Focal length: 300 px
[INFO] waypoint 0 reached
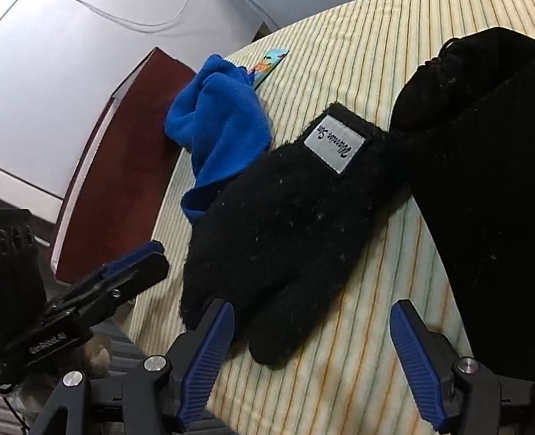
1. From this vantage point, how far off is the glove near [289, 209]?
16 centimeters
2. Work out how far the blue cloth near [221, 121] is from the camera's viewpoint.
26 centimeters
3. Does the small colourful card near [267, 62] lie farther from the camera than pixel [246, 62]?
no
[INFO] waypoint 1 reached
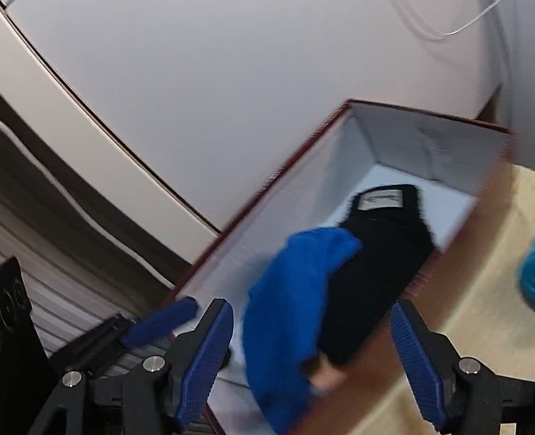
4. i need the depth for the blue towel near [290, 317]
22 centimeters
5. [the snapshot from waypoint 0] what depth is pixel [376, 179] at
14 centimeters
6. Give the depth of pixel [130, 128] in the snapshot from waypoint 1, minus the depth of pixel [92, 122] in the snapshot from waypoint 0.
-23 centimeters
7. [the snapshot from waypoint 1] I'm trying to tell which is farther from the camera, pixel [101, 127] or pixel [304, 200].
pixel [304, 200]
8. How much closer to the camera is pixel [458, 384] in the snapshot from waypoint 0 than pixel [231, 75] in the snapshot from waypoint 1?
18 centimeters
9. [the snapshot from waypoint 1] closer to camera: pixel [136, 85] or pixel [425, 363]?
pixel [425, 363]
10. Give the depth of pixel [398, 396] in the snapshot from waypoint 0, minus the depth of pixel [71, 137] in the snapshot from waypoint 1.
-9 centimeters
